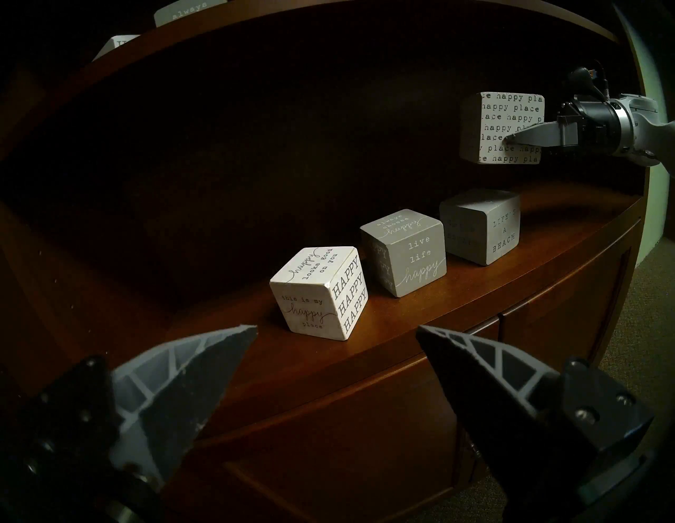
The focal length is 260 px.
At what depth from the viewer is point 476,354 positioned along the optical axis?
72mm

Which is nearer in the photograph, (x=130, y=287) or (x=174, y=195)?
(x=130, y=287)

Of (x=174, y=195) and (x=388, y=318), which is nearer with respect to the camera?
(x=388, y=318)

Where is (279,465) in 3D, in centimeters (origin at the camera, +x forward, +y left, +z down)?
(30.5, 7.4, 27.2)

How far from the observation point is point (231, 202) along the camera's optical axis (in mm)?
447

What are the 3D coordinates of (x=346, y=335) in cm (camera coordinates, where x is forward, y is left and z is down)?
(27.3, -1.3, 8.1)

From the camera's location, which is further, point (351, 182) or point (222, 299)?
point (351, 182)

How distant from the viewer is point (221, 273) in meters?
0.49

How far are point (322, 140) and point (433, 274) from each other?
0.30 m

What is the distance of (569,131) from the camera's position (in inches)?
8.78

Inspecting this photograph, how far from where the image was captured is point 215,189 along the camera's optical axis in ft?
1.42

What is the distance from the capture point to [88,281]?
25.1 centimetres

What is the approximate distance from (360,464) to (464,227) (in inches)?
15.01

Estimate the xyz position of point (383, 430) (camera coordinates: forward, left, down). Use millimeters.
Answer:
(327, -66, 231)

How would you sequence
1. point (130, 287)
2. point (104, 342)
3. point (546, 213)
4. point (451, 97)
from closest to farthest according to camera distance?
1. point (104, 342)
2. point (130, 287)
3. point (546, 213)
4. point (451, 97)

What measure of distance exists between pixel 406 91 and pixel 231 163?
33.9cm

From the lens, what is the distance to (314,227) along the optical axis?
1.647 ft

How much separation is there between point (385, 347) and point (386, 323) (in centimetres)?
2.9

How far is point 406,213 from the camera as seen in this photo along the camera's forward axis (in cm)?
34.1

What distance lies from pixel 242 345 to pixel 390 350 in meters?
0.20

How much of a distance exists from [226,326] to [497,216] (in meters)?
0.39

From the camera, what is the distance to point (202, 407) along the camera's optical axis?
81 mm

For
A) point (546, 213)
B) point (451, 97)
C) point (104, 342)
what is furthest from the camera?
point (451, 97)
